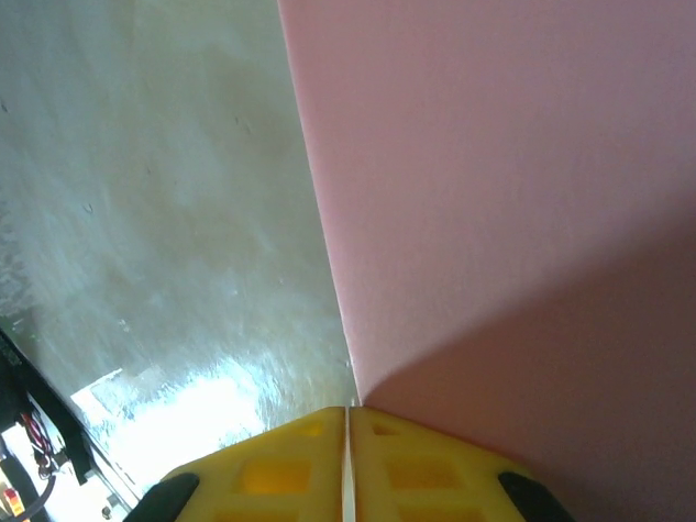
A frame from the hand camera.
How far is the spot at pixel (399, 321) located from the spot at pixel (130, 371) in cm? Roughly is fine. Answer in JSON. -> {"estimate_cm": 14}
How far is the spot at pixel (111, 222) located from the spot at pixel (95, 390) in cm? Roughly is fine. Answer in JSON. -> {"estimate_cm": 13}
How far is the spot at pixel (94, 292) located from the spot at pixel (257, 333) in cm? Roughly is fine. Answer in JSON. -> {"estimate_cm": 10}
From the camera's point of view, how much farther is the spot at pixel (1, 133) than the spot at pixel (111, 222) in cm? Roughly is fine. Answer in JSON. -> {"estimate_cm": 3}
Could you estimate how far the spot at pixel (130, 371) is from the camera in cm? Roughly is fine. Answer in JSON. -> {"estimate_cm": 17}
